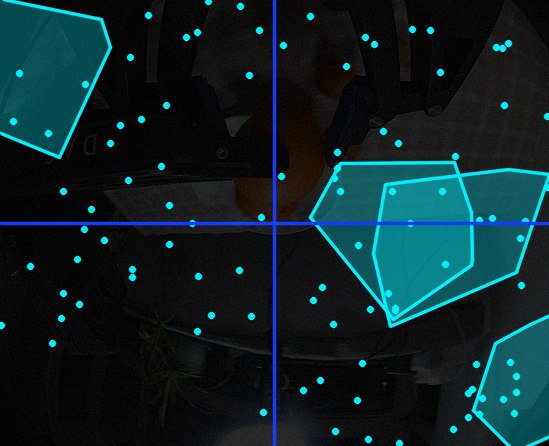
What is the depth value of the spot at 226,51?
14.5 centimetres

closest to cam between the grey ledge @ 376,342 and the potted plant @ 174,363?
The grey ledge

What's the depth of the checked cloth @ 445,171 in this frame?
20.2 centimetres

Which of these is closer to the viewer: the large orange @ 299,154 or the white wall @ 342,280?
The large orange

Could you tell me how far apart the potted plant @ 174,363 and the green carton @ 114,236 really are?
54.6 centimetres

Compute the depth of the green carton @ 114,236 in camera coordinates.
65.2 centimetres

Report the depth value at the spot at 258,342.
36.6 centimetres

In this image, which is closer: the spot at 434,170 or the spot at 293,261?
The spot at 434,170

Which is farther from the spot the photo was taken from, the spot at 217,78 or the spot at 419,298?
The spot at 419,298

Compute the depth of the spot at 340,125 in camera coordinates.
8.8 centimetres

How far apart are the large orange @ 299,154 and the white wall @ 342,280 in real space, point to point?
36.4 centimetres

